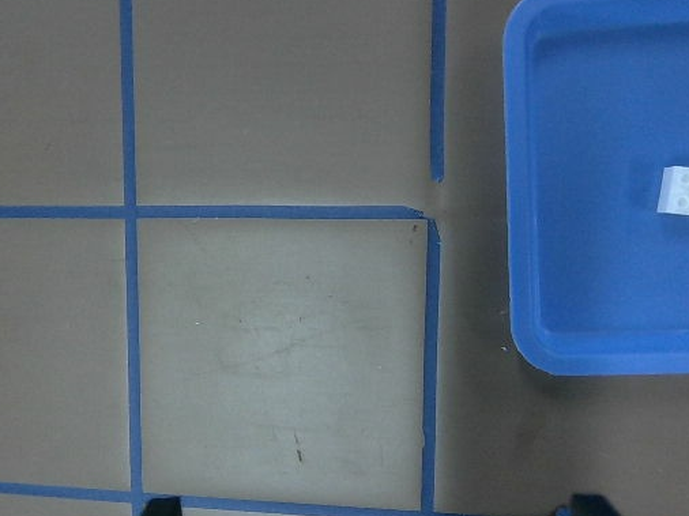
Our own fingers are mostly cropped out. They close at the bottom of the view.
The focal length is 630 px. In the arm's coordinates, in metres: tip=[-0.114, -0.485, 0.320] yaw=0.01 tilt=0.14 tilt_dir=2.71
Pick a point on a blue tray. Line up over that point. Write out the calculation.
Blue tray: at (633, 72)
Spot straight below the gripper: (404, 326)
Error right in the picture ≈ 0.164 m
Error up in the picture ≈ 0.181 m
Picture right, in the arm's axes = (cos(yaw), sin(yaw)) = (cos(0.01), sin(0.01)) = (1.000, 0.010)
Picture up, in the arm's axes = (-sin(yaw), cos(yaw)) = (-0.010, 1.000)
Move = error right × picture right + error up × picture up = 0.164 × (1.000, 0.010) + 0.181 × (-0.010, 1.000) = (0.162, 0.183) m
Goal = tip + move = (-0.114, -0.485) + (0.162, 0.183) = (0.048, -0.302) m
Length of the move = √(0.162² + 0.183²) = 0.244 m
Already lined up (within 0.02 m)? 0.244 ≥ 0.02, so no
